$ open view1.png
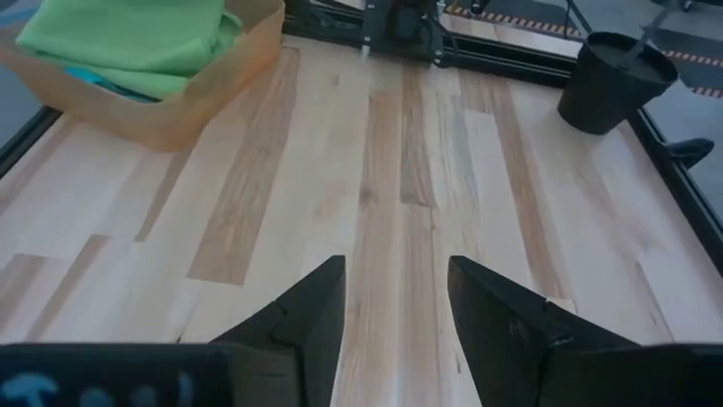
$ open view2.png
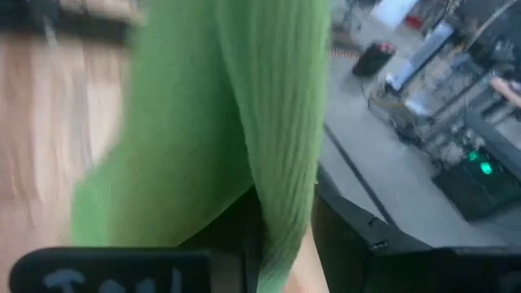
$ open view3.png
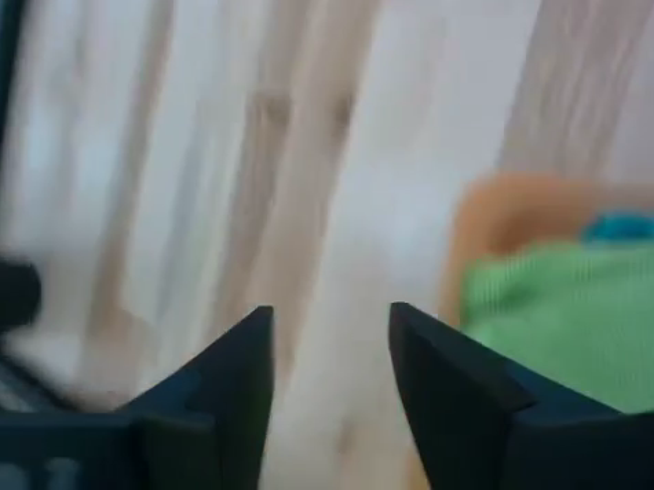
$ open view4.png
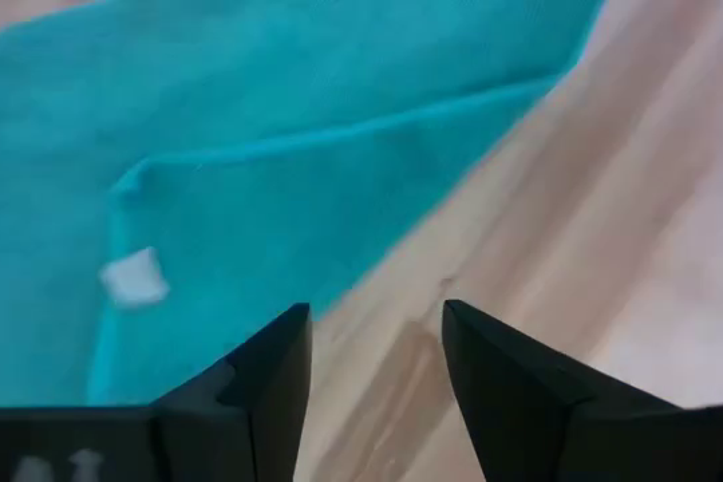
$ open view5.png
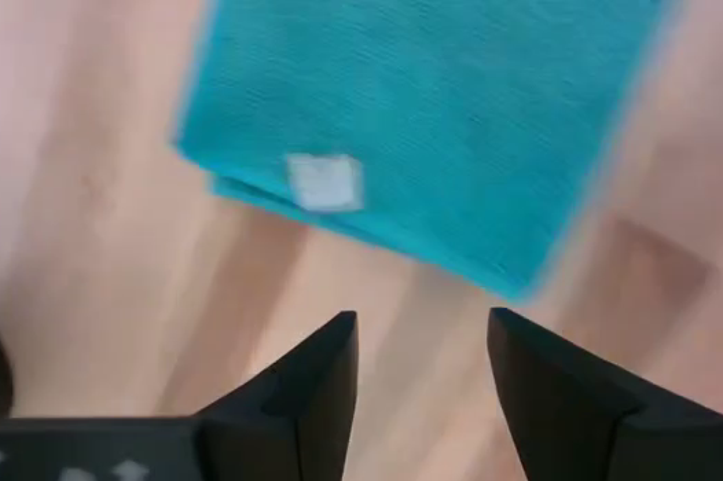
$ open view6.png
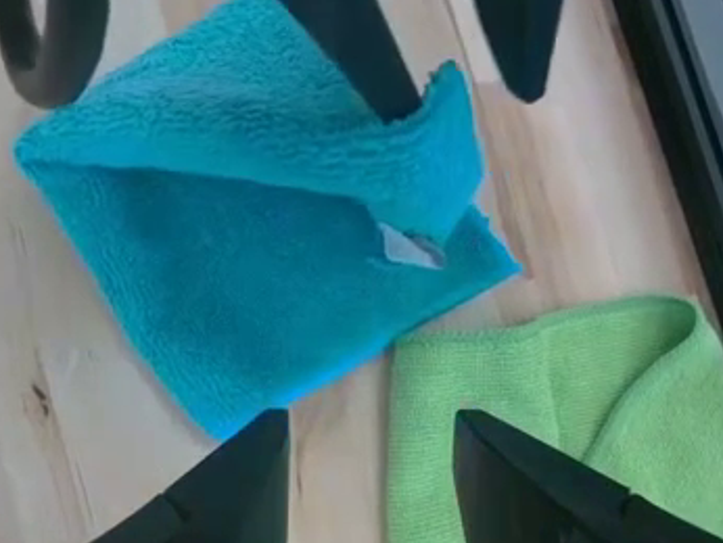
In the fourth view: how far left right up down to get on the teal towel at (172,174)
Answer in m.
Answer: left: 0.084 and up: 0.019
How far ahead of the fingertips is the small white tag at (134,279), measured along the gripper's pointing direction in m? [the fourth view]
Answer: 0.075
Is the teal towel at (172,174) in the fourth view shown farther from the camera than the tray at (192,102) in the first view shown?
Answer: no
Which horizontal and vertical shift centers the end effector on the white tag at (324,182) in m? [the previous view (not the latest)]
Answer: left: 0.031 and up: 0.023
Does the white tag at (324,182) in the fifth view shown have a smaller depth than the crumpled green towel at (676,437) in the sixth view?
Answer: yes
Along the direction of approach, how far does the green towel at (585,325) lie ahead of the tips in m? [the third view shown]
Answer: 0.040
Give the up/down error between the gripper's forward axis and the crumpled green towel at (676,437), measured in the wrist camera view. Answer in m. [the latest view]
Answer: down: 0.095
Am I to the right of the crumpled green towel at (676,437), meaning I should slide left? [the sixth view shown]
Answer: no
